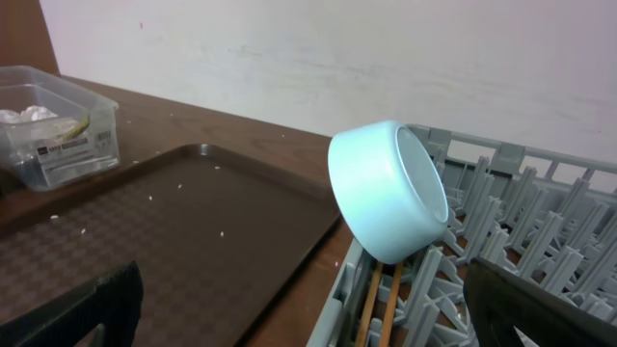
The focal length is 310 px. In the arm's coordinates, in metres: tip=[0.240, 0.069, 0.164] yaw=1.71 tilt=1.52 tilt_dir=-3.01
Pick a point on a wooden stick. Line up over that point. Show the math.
Wooden stick: at (362, 331)
Going straight down, the gripper lands: below the picture
Offset right in the picture ≈ 0.054 m
Offset up in the picture ≈ 0.094 m
Picture right, in the arm's axes = (cos(yaw), sin(yaw)) = (cos(1.71), sin(1.71)) = (-0.139, 0.990)
Picture up, in the arm's axes = (-sin(yaw), cos(yaw)) = (-0.990, -0.139)
Move = offset right × picture right + offset up × picture up = 0.054 × (-0.139, 0.990) + 0.094 × (-0.990, -0.139) = (-0.101, 0.040) m
New position = tip + move = (0.240, 0.069) + (-0.101, 0.040) = (0.139, 0.109) m
Distance to move = √((-0.101)² + 0.040²) = 0.109 m
Lined up to begin with (within 0.02 m)? 0.109 ≥ 0.02, so no
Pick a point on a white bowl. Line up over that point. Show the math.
White bowl: at (384, 177)
Going straight down, the gripper lands: below the picture
Offset right in the picture ≈ 0.054 m
Offset up in the picture ≈ 0.118 m
Picture right, in the arm's axes = (cos(yaw), sin(yaw)) = (cos(1.71), sin(1.71)) = (-0.139, 0.990)
Picture up, in the arm's axes = (-sin(yaw), cos(yaw)) = (-0.990, -0.139)
Move = offset right × picture right + offset up × picture up = 0.054 × (-0.139, 0.990) + 0.118 × (-0.990, -0.139) = (-0.124, 0.037) m
New position = tip + move = (0.240, 0.069) + (-0.124, 0.037) = (0.116, 0.106) m
Distance to move = √((-0.124)² + 0.037²) = 0.129 m
Lined up to begin with (within 0.02 m)? 0.129 ≥ 0.02, so no
